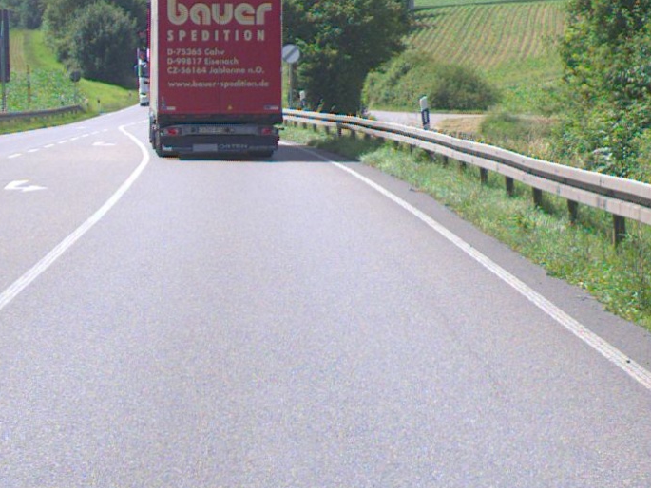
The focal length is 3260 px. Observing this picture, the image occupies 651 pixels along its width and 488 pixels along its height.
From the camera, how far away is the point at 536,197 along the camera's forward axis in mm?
38835

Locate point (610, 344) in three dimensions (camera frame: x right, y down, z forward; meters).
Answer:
(1.69, 0.59, 19.32)

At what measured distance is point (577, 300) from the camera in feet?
76.1

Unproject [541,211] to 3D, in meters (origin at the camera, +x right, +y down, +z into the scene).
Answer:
(2.34, -0.35, 35.35)

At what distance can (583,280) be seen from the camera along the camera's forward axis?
25.7 meters

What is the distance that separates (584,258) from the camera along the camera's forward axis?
27.5 m

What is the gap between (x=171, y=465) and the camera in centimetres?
1306

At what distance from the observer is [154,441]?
45.9 ft

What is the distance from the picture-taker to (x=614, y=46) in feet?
203

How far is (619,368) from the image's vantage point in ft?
57.7

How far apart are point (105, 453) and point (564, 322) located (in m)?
7.63

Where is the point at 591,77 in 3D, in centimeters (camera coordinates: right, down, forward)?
(517, -321, 6320)

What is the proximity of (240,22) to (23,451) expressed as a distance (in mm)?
51714

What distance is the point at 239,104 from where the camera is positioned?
213 feet
